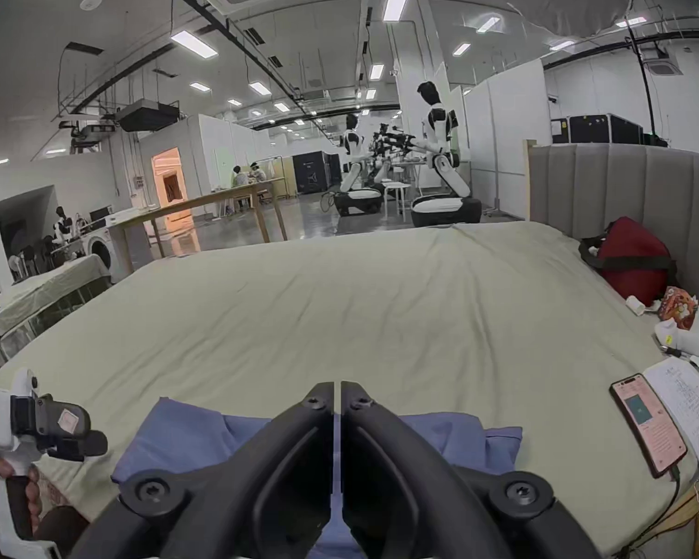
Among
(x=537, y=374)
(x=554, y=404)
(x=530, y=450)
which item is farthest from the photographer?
(x=537, y=374)

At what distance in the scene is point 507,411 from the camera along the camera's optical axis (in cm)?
25.8

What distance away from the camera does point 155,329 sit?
1.721 ft

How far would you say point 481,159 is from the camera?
308.6 cm

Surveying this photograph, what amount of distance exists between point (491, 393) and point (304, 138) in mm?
8466

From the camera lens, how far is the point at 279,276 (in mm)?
756

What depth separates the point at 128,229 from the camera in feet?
6.675

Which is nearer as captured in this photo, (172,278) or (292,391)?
(292,391)

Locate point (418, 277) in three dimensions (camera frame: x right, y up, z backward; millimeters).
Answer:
(171, 5, -633)

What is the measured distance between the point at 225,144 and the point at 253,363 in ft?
26.984

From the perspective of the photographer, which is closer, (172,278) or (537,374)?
(537,374)

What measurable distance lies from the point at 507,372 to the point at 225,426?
38.1cm

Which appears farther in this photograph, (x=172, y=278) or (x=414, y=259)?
(x=172, y=278)

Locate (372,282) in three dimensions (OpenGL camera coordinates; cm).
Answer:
(5.7, -0.6, -64.2)

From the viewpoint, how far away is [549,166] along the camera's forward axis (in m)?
0.771

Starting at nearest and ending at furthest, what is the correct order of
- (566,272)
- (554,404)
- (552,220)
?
(554,404), (566,272), (552,220)

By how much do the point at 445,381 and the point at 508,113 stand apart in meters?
3.214

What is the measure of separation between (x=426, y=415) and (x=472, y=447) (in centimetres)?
6.8

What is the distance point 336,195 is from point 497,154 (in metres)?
2.324

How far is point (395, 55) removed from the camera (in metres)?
4.374

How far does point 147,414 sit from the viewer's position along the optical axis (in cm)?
28.3

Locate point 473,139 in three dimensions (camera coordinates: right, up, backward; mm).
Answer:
(1799, 1989, -3176)

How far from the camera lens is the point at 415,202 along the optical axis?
2.574 metres
